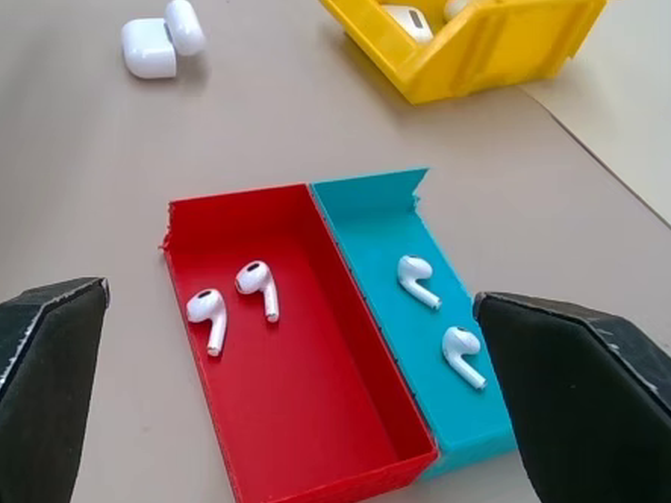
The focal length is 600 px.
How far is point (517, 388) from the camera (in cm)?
9.0
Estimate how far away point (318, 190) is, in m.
0.320
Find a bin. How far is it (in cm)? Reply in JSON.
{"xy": [511, 38], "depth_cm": 41.5}
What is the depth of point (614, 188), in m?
0.392
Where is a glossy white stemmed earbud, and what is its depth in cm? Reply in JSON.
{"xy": [205, 305], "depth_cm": 28.0}
